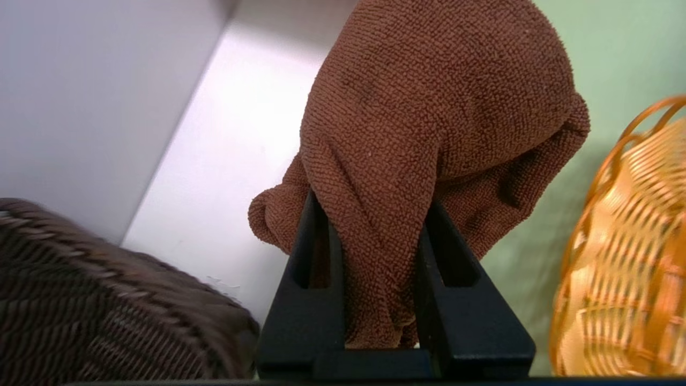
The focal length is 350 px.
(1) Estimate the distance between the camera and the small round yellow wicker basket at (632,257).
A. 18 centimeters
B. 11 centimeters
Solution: A. 18 centimeters
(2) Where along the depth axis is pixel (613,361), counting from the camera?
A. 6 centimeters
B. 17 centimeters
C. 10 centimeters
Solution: B. 17 centimeters
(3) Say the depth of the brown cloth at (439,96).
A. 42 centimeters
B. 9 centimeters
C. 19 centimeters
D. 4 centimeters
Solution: B. 9 centimeters
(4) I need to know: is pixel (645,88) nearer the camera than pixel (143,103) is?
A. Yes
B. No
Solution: A. Yes
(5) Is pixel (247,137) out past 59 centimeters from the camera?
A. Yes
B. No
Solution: B. No
